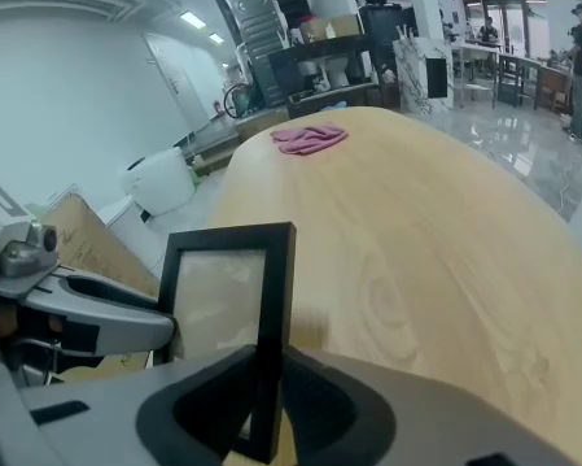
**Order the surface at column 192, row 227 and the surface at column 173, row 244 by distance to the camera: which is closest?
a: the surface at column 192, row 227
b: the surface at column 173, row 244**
b

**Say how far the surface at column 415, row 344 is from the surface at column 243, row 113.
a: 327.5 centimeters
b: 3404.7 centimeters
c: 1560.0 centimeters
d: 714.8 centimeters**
a

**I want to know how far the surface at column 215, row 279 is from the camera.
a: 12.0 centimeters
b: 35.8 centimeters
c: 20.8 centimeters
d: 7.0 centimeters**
a

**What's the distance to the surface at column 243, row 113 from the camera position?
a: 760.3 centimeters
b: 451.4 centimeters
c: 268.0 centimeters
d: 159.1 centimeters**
c

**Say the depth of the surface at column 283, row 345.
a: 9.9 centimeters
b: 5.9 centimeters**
a

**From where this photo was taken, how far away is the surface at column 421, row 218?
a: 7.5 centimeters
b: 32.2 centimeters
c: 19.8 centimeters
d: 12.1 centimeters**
c

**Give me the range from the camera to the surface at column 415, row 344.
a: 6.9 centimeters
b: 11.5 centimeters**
b

